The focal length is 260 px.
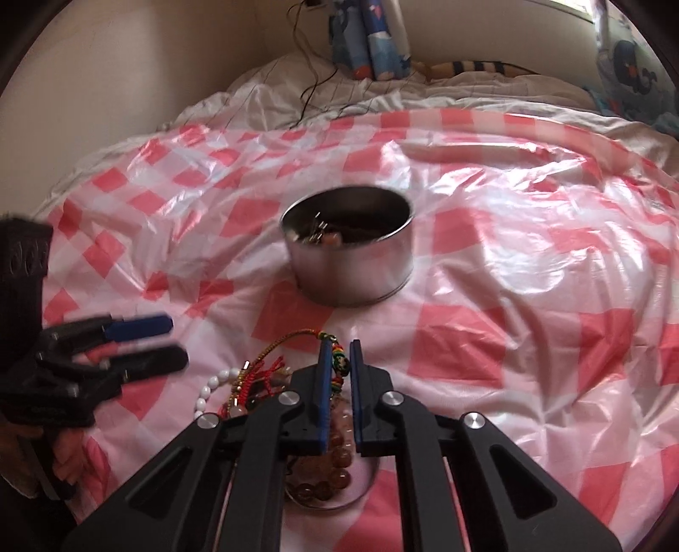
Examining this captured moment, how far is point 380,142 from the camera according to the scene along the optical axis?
337mm

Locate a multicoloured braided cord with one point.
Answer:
(340, 365)

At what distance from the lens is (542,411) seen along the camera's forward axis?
102 millimetres

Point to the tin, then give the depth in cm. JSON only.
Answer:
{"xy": [352, 255], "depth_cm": 15.4}

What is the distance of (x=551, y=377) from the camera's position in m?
0.109

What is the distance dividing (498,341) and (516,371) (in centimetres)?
2.2

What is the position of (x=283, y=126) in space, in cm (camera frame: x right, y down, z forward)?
(-15.6, -43.3, 60.6)

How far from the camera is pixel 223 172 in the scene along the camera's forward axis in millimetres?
432

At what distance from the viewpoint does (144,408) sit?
0.484ft

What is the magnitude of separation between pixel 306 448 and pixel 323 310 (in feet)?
0.392

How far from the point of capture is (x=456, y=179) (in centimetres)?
25.8

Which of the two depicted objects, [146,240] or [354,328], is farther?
[146,240]

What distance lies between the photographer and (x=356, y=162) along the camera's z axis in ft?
0.944

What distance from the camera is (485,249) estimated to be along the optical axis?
17.6cm

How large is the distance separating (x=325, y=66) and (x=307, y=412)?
89.7 centimetres

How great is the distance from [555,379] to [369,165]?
11.04 inches

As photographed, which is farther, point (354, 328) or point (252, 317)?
point (252, 317)

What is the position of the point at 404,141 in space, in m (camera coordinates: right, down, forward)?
(0.085, -0.191, 0.303)

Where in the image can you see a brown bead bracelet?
(335, 463)
